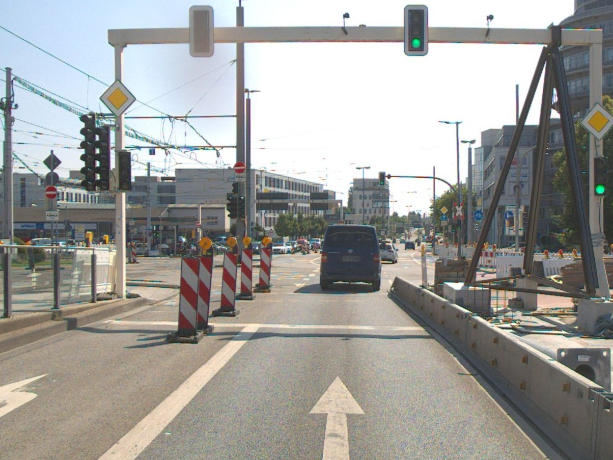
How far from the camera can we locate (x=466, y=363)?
10.2 metres

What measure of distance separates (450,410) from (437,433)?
0.82 m

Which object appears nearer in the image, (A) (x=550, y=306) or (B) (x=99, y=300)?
(B) (x=99, y=300)

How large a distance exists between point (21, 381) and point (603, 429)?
6061mm

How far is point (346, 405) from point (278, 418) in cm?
71

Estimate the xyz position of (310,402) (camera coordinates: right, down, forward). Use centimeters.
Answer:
(4, 155, 777)

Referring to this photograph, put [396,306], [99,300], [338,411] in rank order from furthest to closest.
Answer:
[396,306], [99,300], [338,411]

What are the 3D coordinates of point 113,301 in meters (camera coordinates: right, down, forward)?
(-3.91, 1.38, 16.95)

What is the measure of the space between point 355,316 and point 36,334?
258 inches

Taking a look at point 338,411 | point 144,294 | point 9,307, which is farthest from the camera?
point 144,294

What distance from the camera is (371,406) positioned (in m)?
7.59

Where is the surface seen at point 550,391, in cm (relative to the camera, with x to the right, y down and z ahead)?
(208, 132, 689)

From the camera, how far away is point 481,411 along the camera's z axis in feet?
24.3

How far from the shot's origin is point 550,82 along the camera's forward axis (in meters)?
18.5

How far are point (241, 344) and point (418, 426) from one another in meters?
5.53

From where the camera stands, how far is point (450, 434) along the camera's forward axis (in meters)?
6.59

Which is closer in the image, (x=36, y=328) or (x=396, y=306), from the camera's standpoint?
(x=36, y=328)

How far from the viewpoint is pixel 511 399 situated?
7.86m

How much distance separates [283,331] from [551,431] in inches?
295

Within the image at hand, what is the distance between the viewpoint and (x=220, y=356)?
424 inches

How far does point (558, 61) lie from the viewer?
17.8 metres

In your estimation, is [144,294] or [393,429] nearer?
[393,429]

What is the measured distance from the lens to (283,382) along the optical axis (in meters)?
8.74
